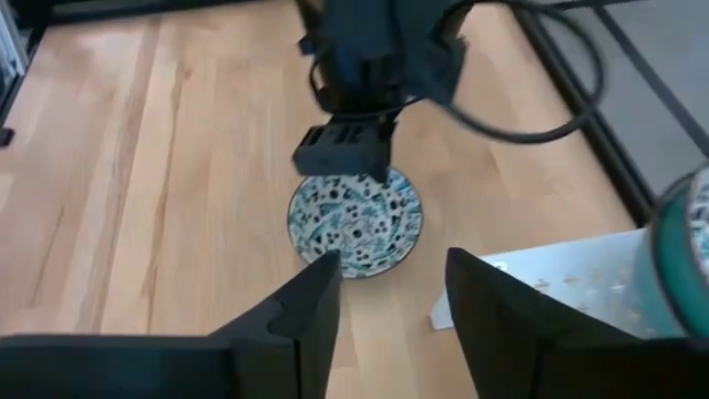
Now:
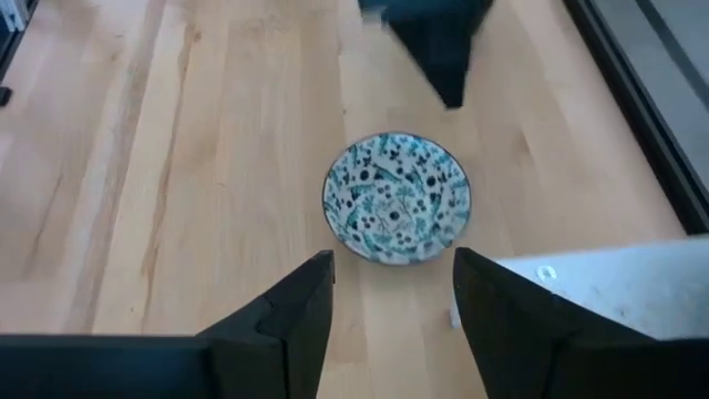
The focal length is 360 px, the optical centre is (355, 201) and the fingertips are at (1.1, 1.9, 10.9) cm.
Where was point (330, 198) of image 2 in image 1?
[296, 213]
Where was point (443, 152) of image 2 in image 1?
[404, 179]
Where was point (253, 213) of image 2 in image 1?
[243, 233]
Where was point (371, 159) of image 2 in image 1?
[341, 180]
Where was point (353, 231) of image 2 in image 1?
[315, 244]
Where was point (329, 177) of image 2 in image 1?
[297, 194]
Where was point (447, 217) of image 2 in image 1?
[401, 239]
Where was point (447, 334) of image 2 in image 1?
[428, 335]
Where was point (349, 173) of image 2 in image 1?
[319, 191]
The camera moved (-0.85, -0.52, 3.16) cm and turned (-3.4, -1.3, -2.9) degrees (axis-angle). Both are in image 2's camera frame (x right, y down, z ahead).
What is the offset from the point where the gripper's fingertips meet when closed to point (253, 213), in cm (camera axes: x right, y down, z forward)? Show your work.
Same point in image 1: (243, 233)
Lens distortion: small
Corrected for the turn = (243, 233) rotated by (3.4, 1.3, 2.9) degrees = (251, 206)
Parallax in y = 206 - 213 = -7 px, too small to triangulate
Depth ≈ 34.6 cm
Right of the camera = (x - centre x) · depth / focal length = (253 - 355) · 34.6 / 360 = -9.8 cm
Down from the camera = (y - centre y) · depth / focal length = (213 - 201) · 34.6 / 360 = 1.2 cm
Offset = (right, down, depth) - fingertips = (-9.8, 1.2, 34.6) - (1.1, 1.9, 10.9) = (-10.9, -0.7, 23.7) cm
Would the fingertips close on that exact spot? no
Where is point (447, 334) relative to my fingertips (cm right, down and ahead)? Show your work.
Same point in image 1: (428, 335)
Lens distortion: small
Corrected for the turn = (428, 335) rotated by (3.4, 1.3, 2.9) degrees = (429, 315)
Parallax in y = 315 - 334 = -19 px
Pixels from centre = 315 - 201 = 114 px
Depth = (focal length · move down - pixels from centre · move ahead) / parallax = (360 · (-0.52) - 114 · 3.16) / (-19) = (-187.2 - 360.24) / (-19) = -547.44 / (-19) = 28.8 cm
Right of the camera = (x - centre x) · depth / focal length = (447 - 355) · 28.8 / 360 = 7.4 cm
Down from the camera = (y - centre y) · depth / focal length = (334 - 201) · 28.8 / 360 = 10.6 cm
Offset = (right, down, depth) - fingertips = (7.4, 10.6, 28.8) - (1.1, 1.9, 10.9) = (6.3, 8.7, 17.9) cm
Would the fingertips close on that exact spot? no
